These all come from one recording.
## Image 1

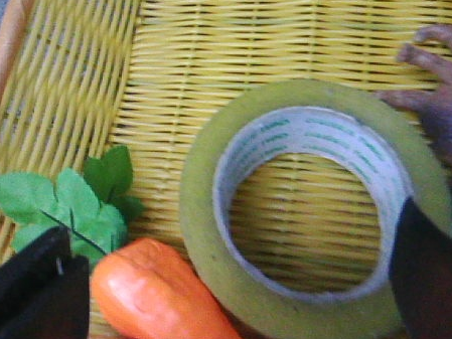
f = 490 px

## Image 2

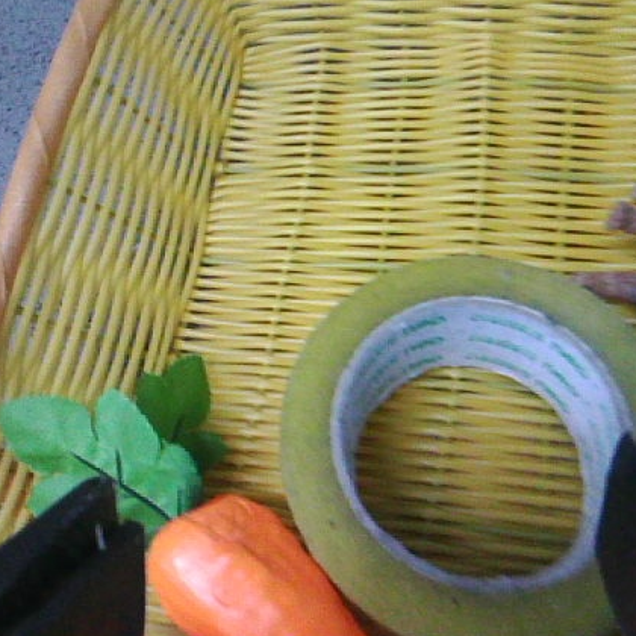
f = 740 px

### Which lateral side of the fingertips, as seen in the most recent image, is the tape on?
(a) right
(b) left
a

